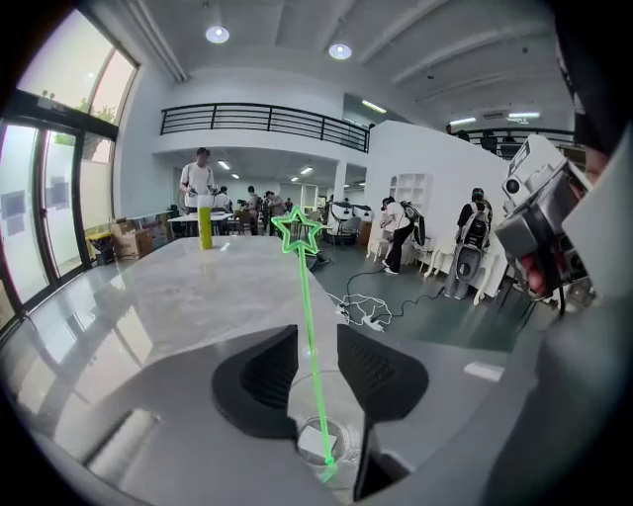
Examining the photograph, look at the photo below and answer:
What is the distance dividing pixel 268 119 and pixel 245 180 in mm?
2777

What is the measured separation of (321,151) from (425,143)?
2549 millimetres

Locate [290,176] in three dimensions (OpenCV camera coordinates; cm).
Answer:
(-94.0, -281.2, 510.7)

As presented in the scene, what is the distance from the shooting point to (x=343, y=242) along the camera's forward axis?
3.75m

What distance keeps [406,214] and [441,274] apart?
1.50 meters

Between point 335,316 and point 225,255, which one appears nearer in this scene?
point 335,316

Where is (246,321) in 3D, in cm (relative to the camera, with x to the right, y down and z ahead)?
(-12.9, 13.0, 25.0)

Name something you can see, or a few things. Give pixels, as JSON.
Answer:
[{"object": "green star stick", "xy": [309, 336]}, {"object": "hall", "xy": [197, 182]}, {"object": "clear cup", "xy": [340, 435]}]

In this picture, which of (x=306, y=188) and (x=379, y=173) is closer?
(x=379, y=173)

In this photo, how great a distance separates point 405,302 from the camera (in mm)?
1521

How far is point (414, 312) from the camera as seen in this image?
135.1cm

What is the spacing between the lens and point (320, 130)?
3.54 m

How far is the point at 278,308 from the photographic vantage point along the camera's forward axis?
0.30 metres

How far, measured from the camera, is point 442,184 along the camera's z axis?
2195mm

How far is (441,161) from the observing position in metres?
2.11

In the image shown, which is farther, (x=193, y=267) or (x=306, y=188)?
(x=306, y=188)

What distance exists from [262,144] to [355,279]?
373.4 centimetres

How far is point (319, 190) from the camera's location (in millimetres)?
5540
